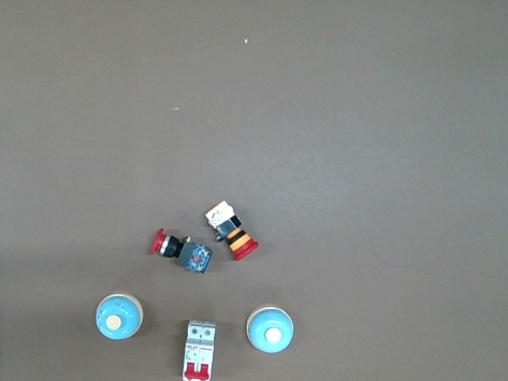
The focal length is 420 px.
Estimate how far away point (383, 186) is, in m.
0.56
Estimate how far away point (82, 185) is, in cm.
57.4
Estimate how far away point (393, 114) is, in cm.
55.0
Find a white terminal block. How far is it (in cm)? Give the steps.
Pixel: (198, 356)
Opposite edges: (184, 350), (213, 353)
Apparent span = √((213 - 184)² + (353 - 350)²) = 29 px
True span ≈ 3.7 cm
Depth = focal length · true span / apparent span = 420 · 3.7 / 29 = 53.6 cm
